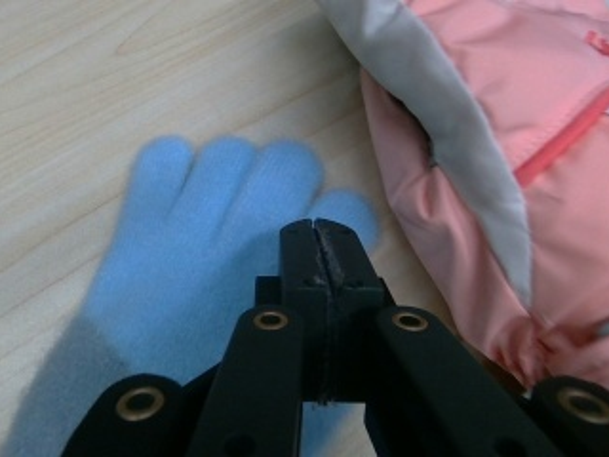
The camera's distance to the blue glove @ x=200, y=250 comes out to 11.9 cm.
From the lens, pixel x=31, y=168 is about 12.5 cm away.
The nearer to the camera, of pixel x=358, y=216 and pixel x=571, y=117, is pixel x=571, y=117.
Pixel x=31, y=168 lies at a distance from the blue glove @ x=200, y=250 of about 6.2 cm.
